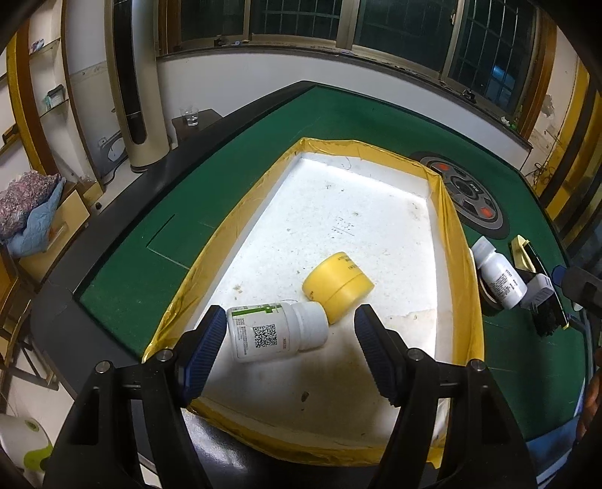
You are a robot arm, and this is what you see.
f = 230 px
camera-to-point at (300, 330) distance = 123 mm
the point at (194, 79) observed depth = 1254 mm
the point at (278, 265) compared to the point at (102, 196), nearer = the point at (278, 265)
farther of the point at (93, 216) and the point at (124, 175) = the point at (124, 175)
